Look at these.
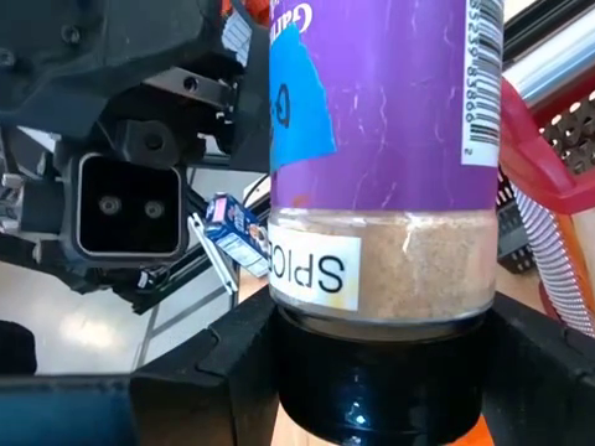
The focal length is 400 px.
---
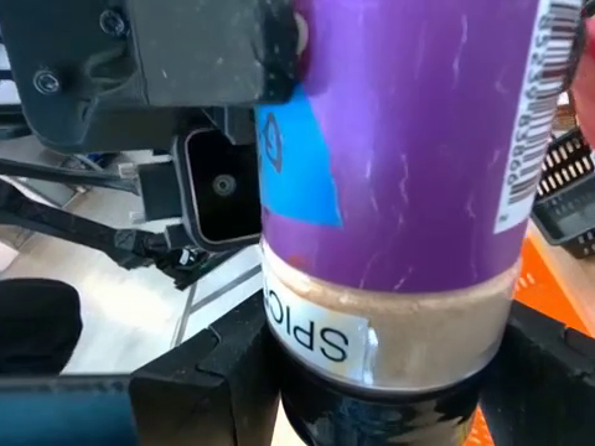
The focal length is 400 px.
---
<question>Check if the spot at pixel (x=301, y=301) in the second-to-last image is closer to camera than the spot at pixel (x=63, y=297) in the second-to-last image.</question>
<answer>yes</answer>
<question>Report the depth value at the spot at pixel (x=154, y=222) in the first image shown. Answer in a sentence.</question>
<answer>I'd estimate 6.9 in.</answer>
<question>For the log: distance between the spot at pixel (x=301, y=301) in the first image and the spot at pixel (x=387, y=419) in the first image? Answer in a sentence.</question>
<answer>It comes to 1.0 in.</answer>
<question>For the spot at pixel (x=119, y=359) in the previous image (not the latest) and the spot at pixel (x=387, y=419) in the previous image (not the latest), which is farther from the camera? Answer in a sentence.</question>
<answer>The spot at pixel (x=119, y=359) in the previous image (not the latest) sits farther back.</answer>
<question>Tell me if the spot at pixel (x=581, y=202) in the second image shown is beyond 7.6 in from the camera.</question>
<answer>yes</answer>
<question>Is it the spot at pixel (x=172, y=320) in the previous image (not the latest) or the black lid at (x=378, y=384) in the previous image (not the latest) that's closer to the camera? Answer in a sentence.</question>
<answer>It's the black lid at (x=378, y=384) in the previous image (not the latest).</answer>
